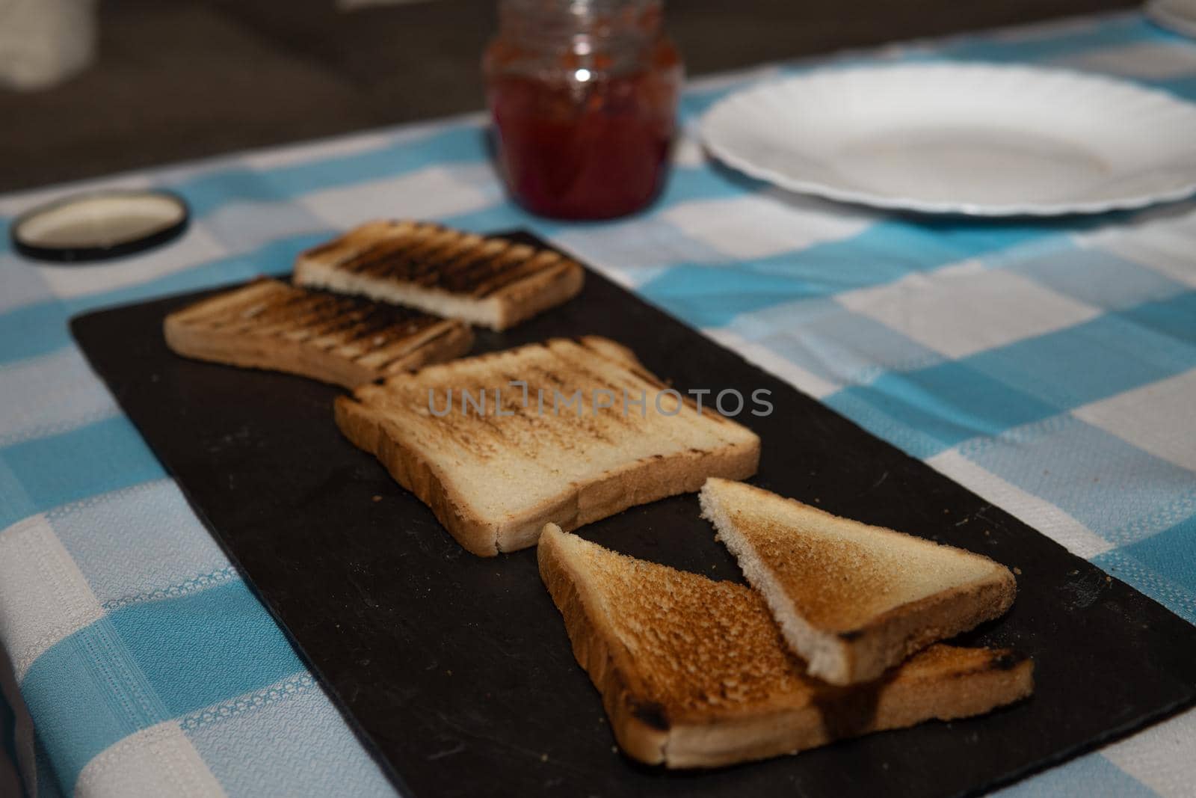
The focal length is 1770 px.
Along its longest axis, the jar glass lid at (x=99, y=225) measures 0.07 m.
